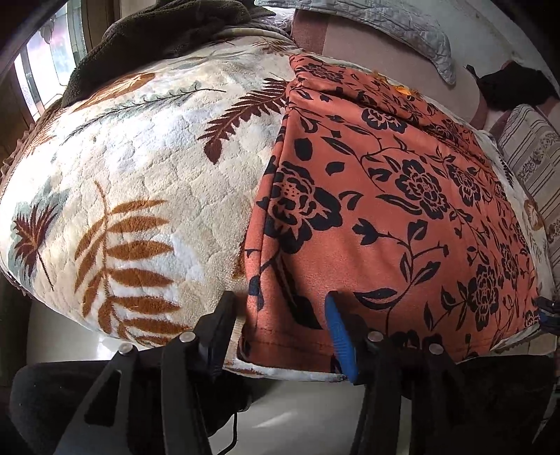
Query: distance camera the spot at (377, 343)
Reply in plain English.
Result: 2.7 inches from the camera.
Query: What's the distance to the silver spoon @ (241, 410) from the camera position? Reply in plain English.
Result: I don't see the silver spoon anywhere in the frame.
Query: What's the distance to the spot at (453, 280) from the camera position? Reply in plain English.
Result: Roughly 5.1 inches.
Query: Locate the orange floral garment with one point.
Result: (378, 195)
